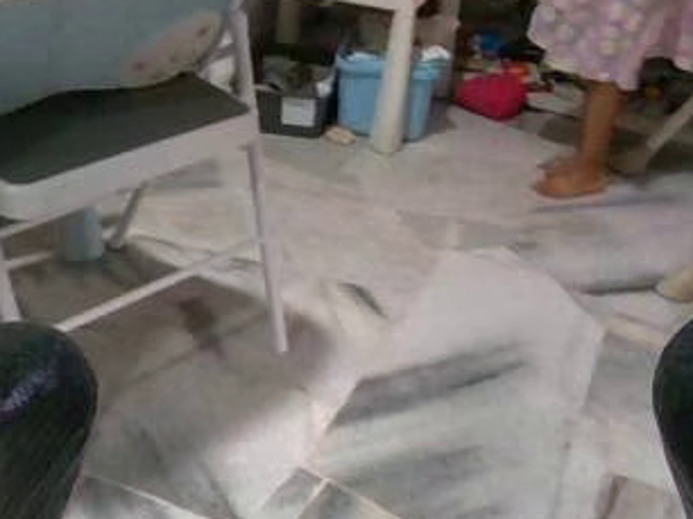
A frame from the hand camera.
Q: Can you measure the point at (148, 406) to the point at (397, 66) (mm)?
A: The distance is about 990 mm.
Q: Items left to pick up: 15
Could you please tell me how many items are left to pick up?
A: 15 items
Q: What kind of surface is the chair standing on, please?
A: A pale, marble-like stone floor
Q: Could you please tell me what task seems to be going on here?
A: No clear task can be seen, as the gripper isn't holding anything in view.
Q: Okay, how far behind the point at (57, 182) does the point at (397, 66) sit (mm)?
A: Something like 961 mm.
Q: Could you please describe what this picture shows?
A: A pale, marble-like floor with a white-framed folding chair on the left, a blue bin and other items in the background, and a person in a patterned pink garment standing barefoot on the right.
